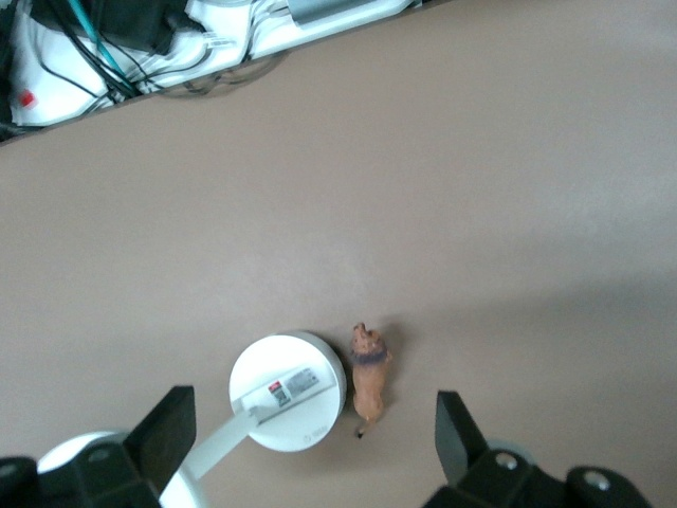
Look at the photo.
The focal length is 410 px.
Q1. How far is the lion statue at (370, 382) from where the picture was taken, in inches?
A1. 14.9

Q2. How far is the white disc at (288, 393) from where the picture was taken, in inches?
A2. 16.7

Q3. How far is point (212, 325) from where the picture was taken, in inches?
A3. 18.3

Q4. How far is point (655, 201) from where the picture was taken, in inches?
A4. 15.1

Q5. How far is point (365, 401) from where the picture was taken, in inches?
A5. 15.1

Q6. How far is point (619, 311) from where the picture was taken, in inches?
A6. 15.3

